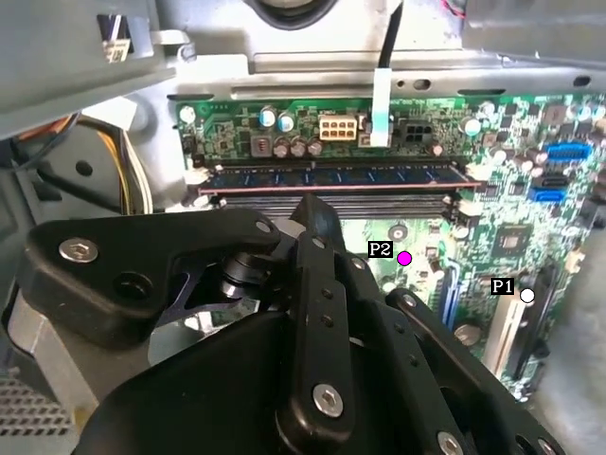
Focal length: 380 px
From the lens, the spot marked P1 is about 9.6 inches away.
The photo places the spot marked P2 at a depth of 9.4 inches.
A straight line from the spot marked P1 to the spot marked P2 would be 3.4 inches long.
